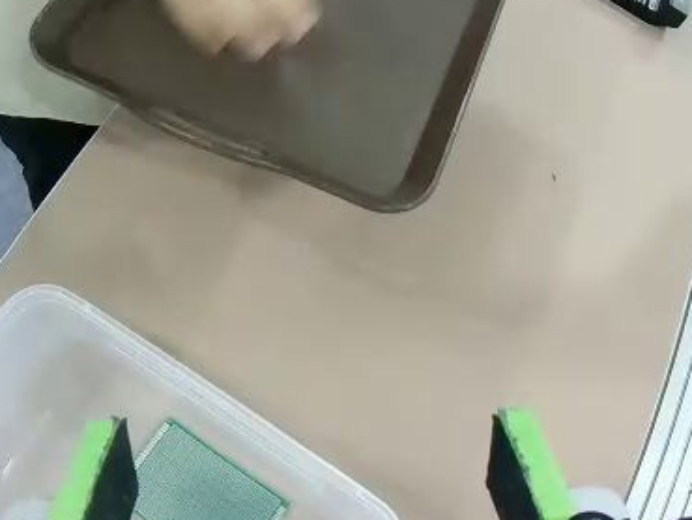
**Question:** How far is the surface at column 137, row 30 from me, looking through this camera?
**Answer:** 436 mm

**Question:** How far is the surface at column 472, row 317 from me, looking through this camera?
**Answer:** 599 mm

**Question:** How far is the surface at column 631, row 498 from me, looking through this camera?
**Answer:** 704 mm

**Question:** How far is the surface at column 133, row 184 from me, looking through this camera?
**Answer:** 583 mm

